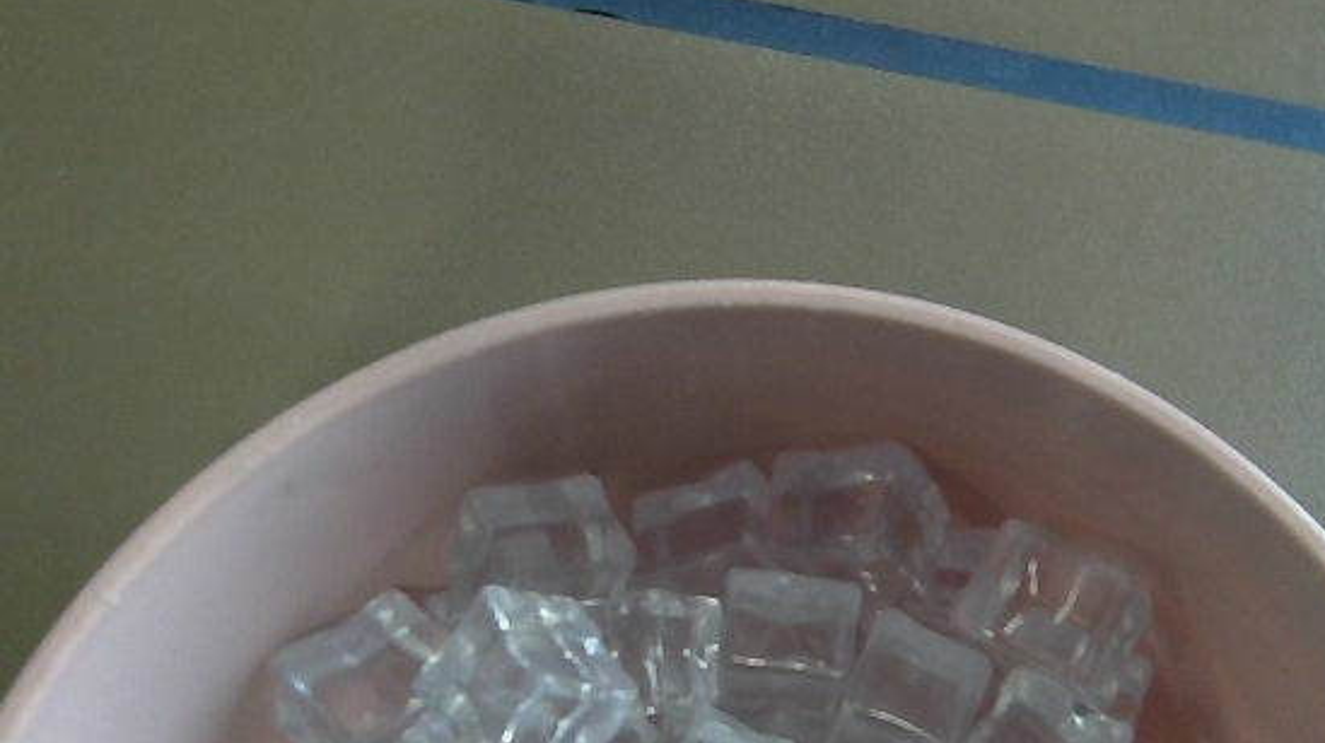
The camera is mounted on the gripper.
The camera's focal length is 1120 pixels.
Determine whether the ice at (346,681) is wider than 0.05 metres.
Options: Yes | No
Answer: No
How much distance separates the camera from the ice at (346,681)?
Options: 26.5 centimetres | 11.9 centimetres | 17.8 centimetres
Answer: 17.8 centimetres
